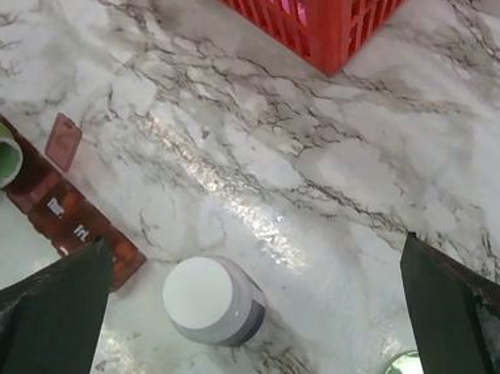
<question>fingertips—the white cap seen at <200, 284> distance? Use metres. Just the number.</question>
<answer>0.134</answer>
